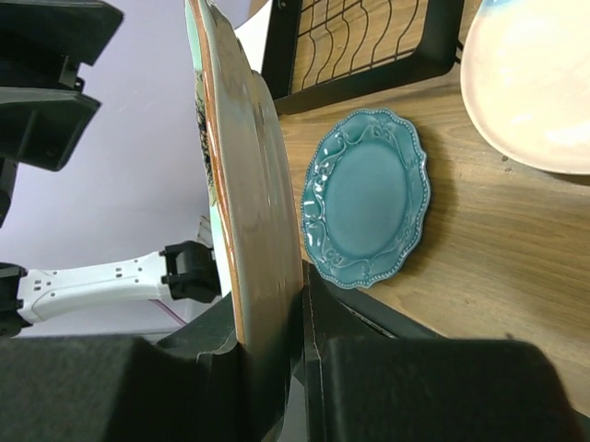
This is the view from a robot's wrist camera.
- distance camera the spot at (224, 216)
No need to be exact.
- That's 3 in.
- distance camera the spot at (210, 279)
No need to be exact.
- That's 22 in.
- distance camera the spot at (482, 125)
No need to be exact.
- That's 11 in.
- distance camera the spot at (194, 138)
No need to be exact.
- That's 32 in.
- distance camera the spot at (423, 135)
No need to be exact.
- That's 15 in.
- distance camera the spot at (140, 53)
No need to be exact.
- That's 28 in.
